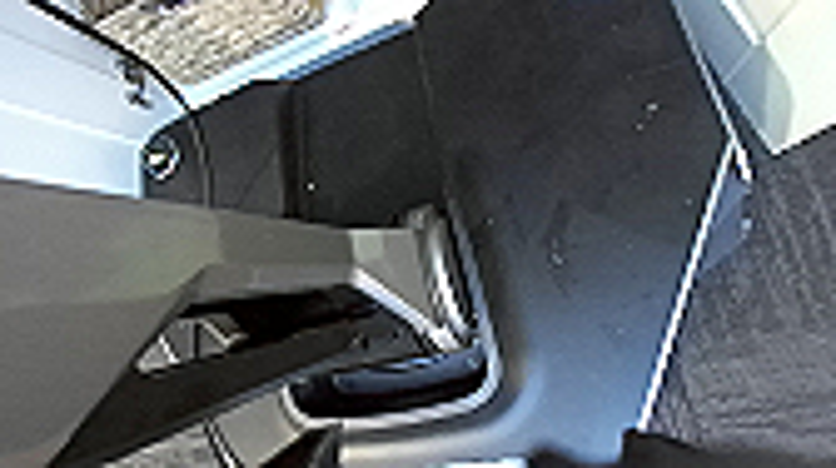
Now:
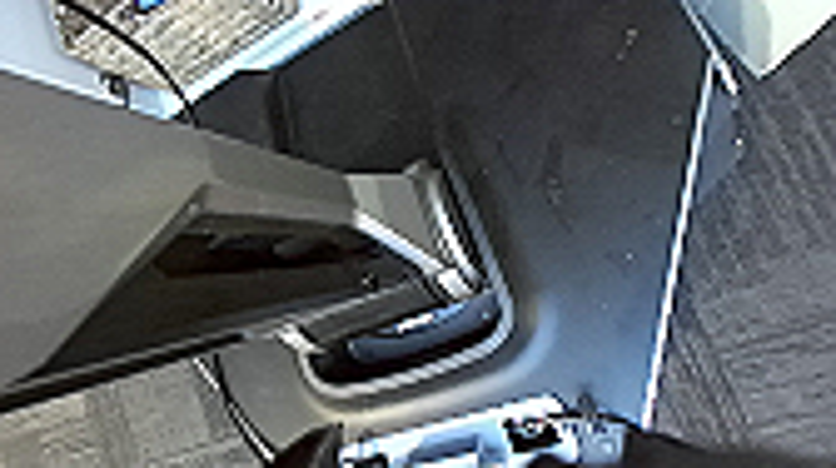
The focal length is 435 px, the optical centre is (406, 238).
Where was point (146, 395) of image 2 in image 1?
hidden
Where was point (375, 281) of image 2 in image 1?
[365, 341]
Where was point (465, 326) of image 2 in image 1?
[450, 371]
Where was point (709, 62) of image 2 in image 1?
[727, 146]
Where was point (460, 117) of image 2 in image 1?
[471, 162]
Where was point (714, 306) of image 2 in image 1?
[700, 373]
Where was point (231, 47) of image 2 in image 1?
[252, 47]
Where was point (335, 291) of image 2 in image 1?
[324, 358]
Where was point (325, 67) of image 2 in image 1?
[343, 87]
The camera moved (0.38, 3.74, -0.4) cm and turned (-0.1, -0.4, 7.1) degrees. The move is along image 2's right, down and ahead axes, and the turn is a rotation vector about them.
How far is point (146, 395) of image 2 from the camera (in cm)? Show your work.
Match in image 1: hidden, so can't triangulate
Depth by eye ≈ 92.2 cm
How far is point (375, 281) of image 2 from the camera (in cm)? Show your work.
Match in image 1: (365, 341)
Lens distortion: small
Corrected for the turn = (365, 341) rotated by (0.1, 0.4, -7.1) degrees = (381, 344)
Parallax in y = 344 − 281 = 63 px
Pixels from centre = 344 − 238 = 106 px
Depth = (focal length × move down − pixels from centre × move ahead) ÷ parallax = (435 × 3.74 − 106 × (-0.4)) ÷ 63 = (1626.9 − (-42.4)) ÷ 63 = 1669.3 ÷ 63 = 26.5 cm
